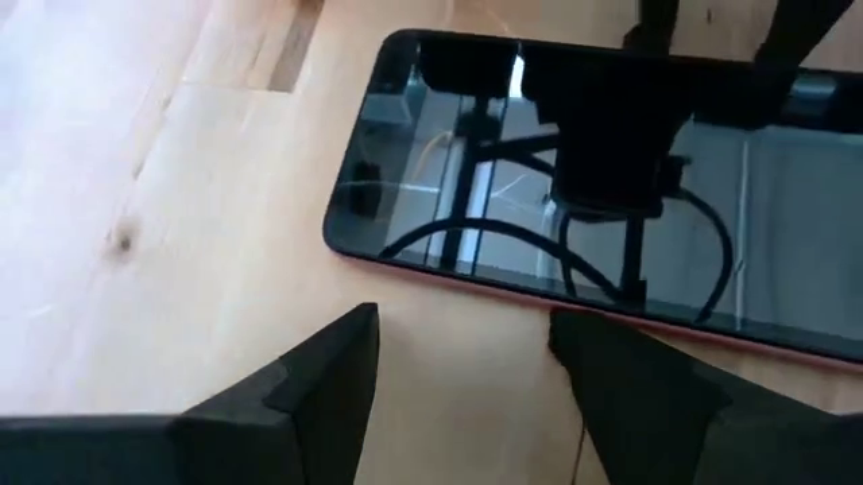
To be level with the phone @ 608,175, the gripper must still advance 16 millimeters.
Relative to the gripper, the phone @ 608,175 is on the right.
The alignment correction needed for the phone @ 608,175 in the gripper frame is 35 millimeters to the right and 34 millimeters up.
